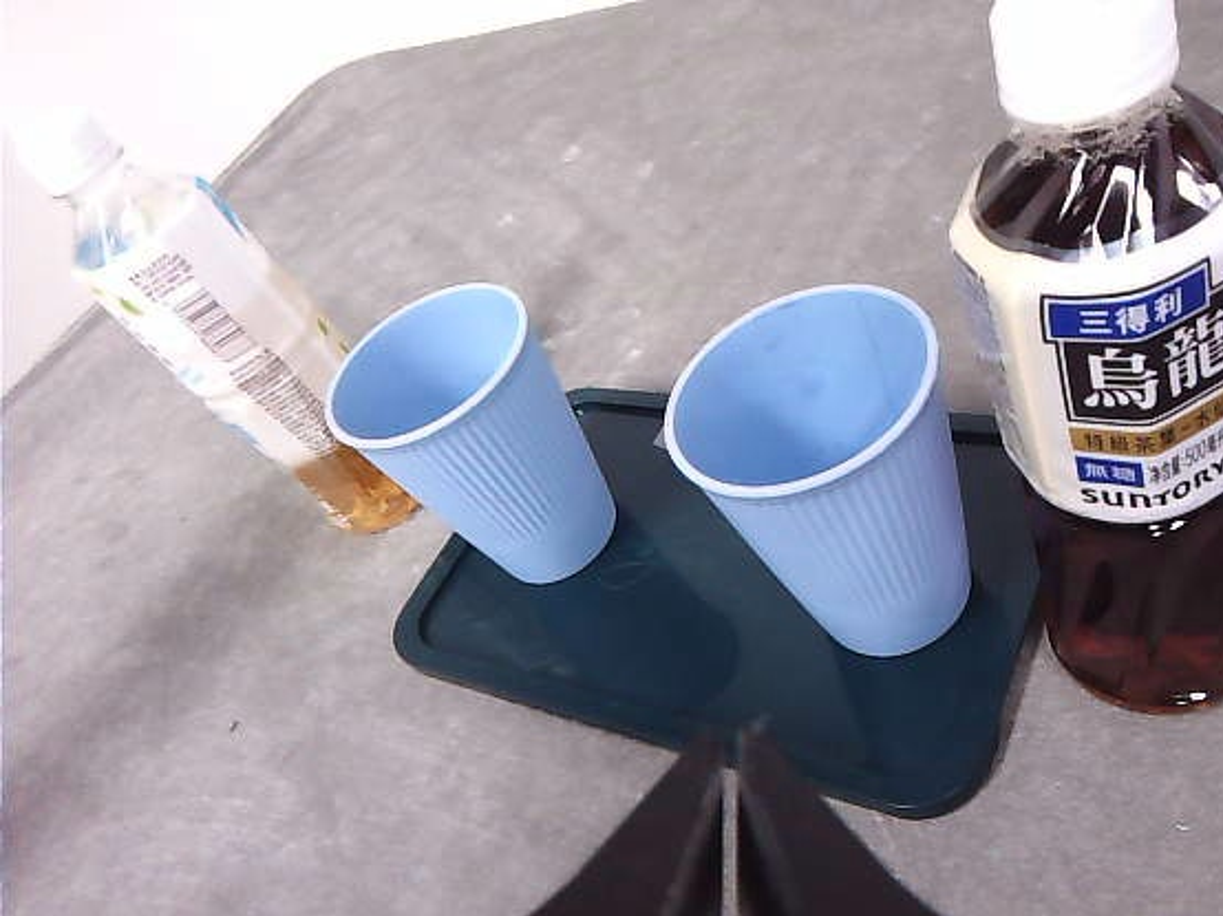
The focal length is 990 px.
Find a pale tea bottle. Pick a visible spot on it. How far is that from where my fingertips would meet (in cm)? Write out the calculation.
Where the fingertips would meet: at (732, 765), depth ≈ 12.3 cm
Pale tea bottle: at (217, 332), depth ≈ 37.9 cm
Forward = object depth - fingertip depth = 37.9 - 12.3 = 25.6 cm
Right of the fingertips ≈ -19.3 cm
Down from the fingertips ≈ -10.3 cm
Distance = sqrt(forward^2 + right^2 + down^2) = sqrt(25.6^2 + (-19.3)^2 + (-10.3)^2) = 33.7 cm
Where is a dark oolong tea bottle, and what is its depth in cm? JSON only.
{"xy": [1131, 356], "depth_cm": 19.1}
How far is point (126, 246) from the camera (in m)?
0.350
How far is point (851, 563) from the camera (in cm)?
28.5
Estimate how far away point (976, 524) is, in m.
0.352
